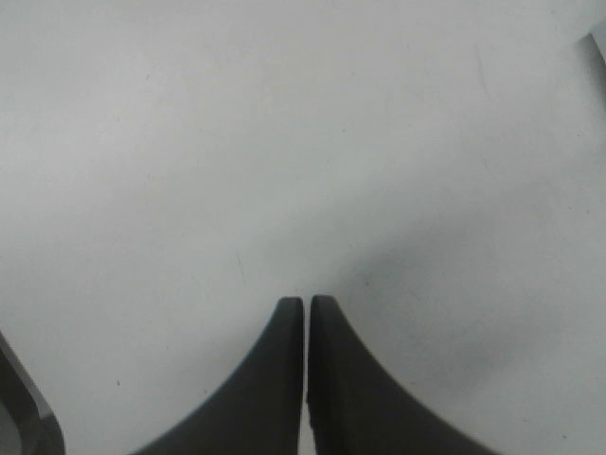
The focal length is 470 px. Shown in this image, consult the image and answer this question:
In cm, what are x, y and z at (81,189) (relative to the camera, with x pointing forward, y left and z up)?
(22.3, 10.4, 0.9)

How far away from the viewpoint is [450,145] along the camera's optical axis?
23.8cm

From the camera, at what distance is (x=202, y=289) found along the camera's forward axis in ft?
0.760

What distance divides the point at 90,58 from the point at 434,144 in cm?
16.8

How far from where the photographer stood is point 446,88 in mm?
236

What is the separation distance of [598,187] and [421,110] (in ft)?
0.336

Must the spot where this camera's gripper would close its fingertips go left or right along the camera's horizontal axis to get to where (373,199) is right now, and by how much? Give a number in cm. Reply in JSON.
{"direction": "right", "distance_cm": 3.5}

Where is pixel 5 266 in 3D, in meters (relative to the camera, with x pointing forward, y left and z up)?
(0.223, 0.139, -0.027)

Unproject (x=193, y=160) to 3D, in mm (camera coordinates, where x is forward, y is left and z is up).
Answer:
(226, 52, 23)

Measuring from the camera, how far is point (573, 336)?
0.253 meters

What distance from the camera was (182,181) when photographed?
227 mm

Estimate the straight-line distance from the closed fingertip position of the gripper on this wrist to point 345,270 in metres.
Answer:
0.119

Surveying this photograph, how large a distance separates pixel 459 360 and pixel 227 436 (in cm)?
21.3

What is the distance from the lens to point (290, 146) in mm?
230

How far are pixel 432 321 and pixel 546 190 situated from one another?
0.294 ft

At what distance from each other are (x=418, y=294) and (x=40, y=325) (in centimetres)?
18.5

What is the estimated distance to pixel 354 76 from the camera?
0.231 meters

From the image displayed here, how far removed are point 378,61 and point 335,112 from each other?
0.106 feet

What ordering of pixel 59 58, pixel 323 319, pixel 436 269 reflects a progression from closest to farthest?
pixel 323 319 < pixel 59 58 < pixel 436 269

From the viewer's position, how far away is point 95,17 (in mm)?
218

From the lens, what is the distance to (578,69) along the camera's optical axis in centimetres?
24.2

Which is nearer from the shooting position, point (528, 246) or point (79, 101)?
point (79, 101)

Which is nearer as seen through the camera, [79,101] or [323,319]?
[323,319]

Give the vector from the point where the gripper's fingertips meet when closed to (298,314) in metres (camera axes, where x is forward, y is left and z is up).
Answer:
(-0.013, 0.001, 0.007)

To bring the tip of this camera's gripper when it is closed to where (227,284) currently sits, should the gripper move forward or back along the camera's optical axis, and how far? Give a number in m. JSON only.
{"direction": "forward", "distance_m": 0.112}

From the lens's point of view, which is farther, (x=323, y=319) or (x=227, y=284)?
(x=227, y=284)

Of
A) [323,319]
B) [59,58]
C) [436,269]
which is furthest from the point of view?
[436,269]
